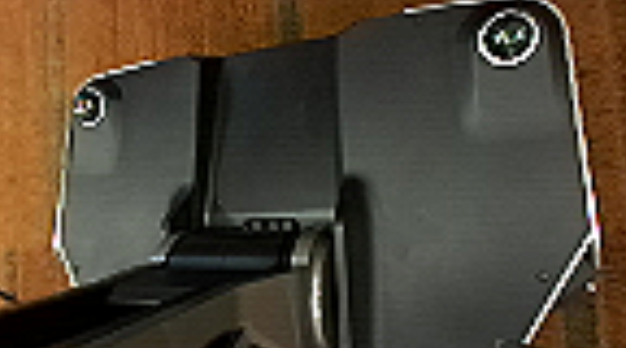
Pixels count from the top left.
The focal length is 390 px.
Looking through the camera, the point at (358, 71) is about 44.1 centimetres away.
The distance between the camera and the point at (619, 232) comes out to 58.5 centimetres.
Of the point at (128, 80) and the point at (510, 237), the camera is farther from the point at (128, 80).
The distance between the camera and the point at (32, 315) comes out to 21.5 centimetres.
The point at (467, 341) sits 37.4 centimetres from the camera.
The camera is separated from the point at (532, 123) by 38.3 centimetres.
